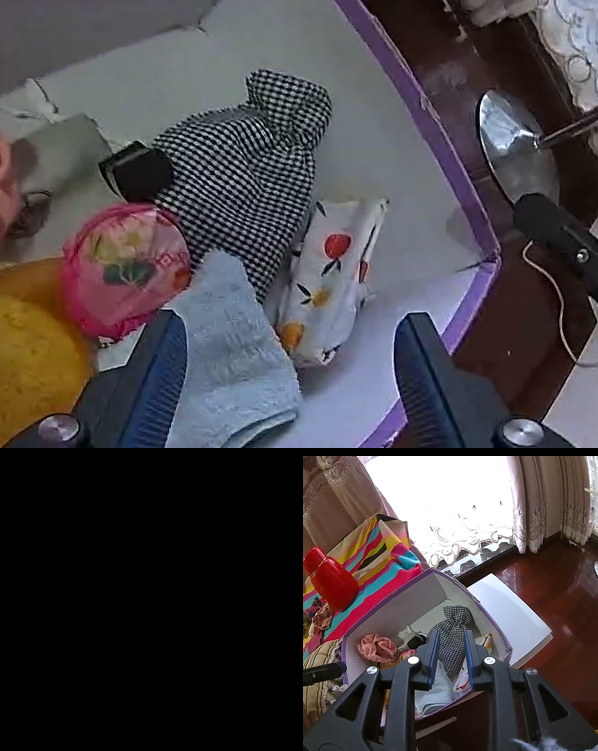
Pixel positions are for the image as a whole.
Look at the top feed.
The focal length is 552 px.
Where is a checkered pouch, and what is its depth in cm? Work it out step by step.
Position in the image: (244, 170)
Edges: (193, 267), (276, 72)
Span in pixels = √((276 - 193)² + (267 - 72)²) = 212 px
Physical span ≈ 12.4 cm
Depth = focal length × physical span / span in pixels = 552 × 12.4 / 212 = 32.3 cm
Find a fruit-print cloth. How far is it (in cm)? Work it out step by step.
Position in the image: (333, 277)
Edges: (292, 268), (368, 291)
Span in pixels = √((368 - 292)² + (291 - 268)²) = 79 px
Physical span ≈ 4.7 cm
Depth = focal length × physical span / span in pixels = 552 × 4.7 / 79 = 32.8 cm
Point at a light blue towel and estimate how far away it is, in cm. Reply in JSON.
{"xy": [226, 357], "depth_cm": 26.5}
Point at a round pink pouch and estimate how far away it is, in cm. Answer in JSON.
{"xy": [127, 268], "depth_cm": 24.6}
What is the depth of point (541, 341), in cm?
139.3
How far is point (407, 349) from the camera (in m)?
0.105
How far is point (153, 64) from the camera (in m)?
0.348
